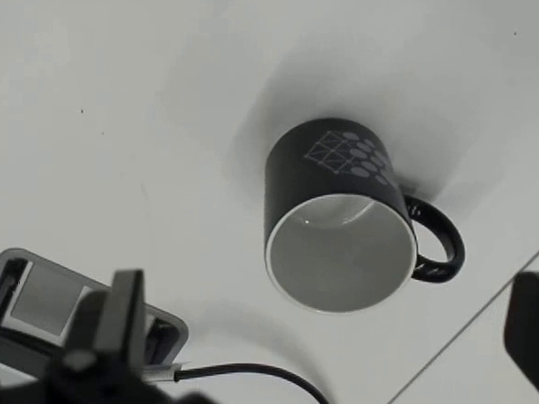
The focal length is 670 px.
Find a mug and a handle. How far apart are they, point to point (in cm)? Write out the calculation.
Mug: at (343, 258), depth ≈ 43.7 cm
Handle: at (432, 271), depth ≈ 39.6 cm
Difference in the image plane ≈ 4.5 cm
Depth difference = 43.7 - 39.6 = 4.1 cm
Total distance = √(difference in the image plane² + depth difference²) = √(4.5² + 4.1²) = 6.1 cm
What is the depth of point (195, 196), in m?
0.476
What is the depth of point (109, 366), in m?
0.114
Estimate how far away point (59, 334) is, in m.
0.558
